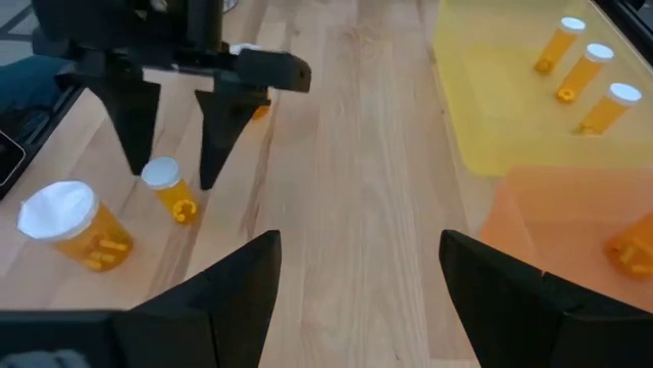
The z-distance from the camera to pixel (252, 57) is 18.7 cm.
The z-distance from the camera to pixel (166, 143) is 34.0 cm.
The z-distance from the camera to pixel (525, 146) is 28.1 cm.
